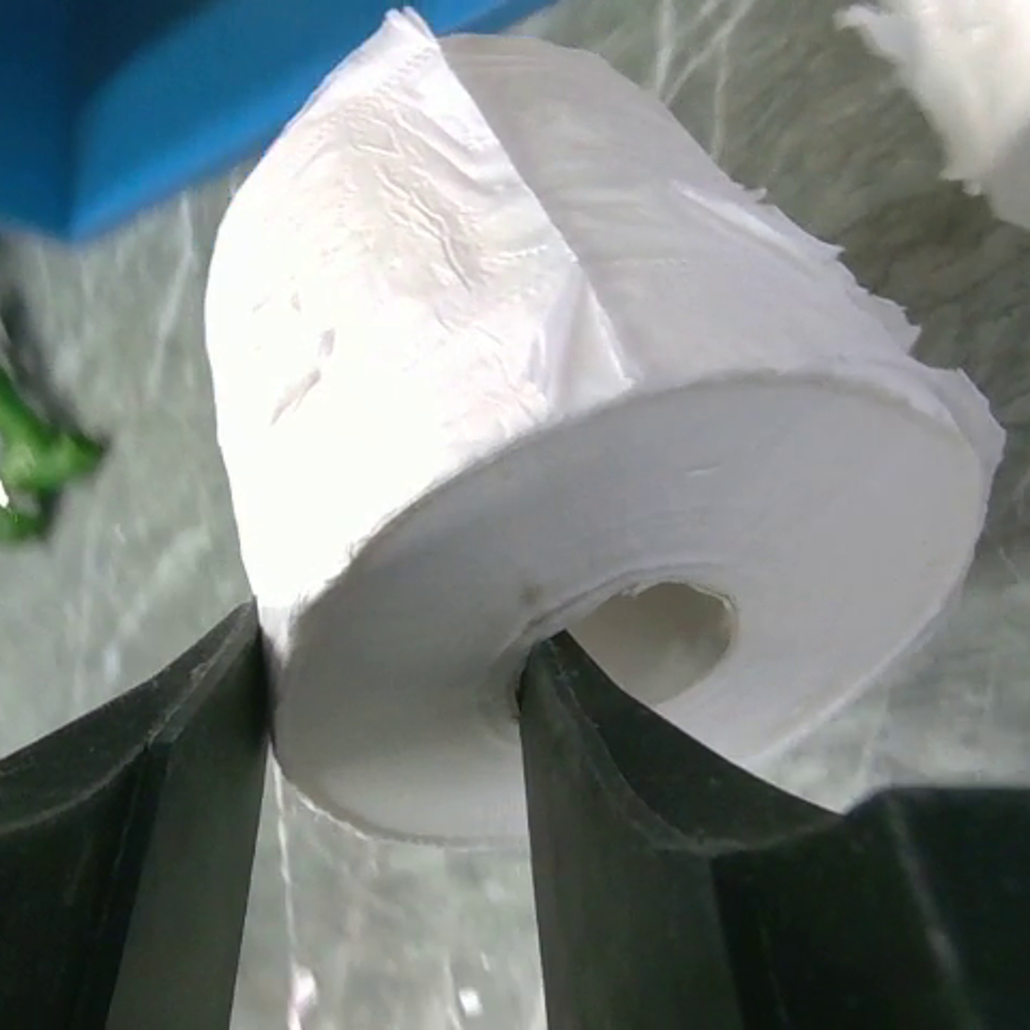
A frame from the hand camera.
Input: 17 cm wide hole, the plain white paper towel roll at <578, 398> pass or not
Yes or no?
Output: yes
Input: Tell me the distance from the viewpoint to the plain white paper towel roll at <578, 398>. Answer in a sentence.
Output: The distance between the lens and the plain white paper towel roll at <578, 398> is 9.9 cm.
